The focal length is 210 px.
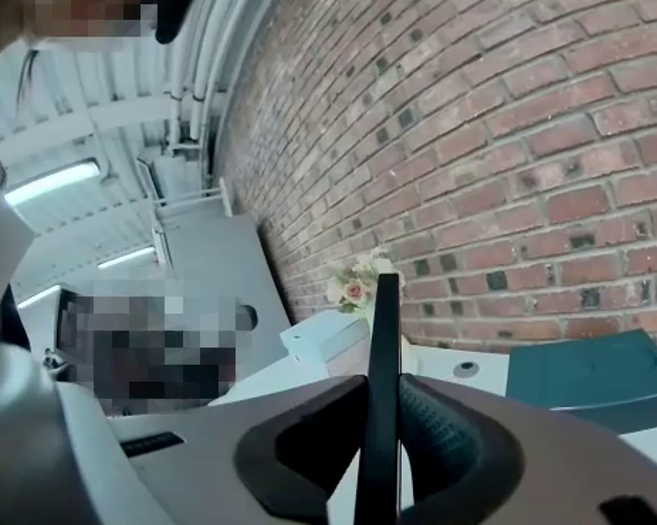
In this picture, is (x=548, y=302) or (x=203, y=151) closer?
(x=548, y=302)

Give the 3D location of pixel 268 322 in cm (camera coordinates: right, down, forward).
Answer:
(-36.5, 35.7, 129.2)

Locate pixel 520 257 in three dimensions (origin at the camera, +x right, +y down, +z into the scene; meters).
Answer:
(0.364, -0.012, 0.310)

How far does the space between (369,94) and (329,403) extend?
675mm

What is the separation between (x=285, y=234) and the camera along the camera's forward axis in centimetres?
116.4

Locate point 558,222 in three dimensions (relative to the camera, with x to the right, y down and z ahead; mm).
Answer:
(390, -77, 237)

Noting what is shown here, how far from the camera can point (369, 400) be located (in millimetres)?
98

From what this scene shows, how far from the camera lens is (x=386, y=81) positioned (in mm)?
445

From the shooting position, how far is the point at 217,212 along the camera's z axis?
2.03 meters

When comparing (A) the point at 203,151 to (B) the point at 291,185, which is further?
(A) the point at 203,151

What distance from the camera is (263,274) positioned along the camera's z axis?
1.33 meters

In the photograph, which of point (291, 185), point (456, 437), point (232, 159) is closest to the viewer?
point (456, 437)

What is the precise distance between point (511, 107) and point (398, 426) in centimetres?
49.4

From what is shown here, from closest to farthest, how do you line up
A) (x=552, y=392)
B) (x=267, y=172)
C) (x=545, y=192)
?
(x=552, y=392)
(x=545, y=192)
(x=267, y=172)

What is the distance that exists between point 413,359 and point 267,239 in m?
1.22

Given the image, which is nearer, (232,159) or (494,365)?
(494,365)

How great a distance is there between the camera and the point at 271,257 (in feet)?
4.78

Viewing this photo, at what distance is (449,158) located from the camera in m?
0.38

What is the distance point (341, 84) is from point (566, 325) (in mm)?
873

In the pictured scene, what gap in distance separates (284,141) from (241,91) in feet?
2.75

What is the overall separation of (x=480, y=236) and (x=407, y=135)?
0.961ft

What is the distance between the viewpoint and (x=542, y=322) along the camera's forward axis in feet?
0.95

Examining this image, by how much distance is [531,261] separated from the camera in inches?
11.52
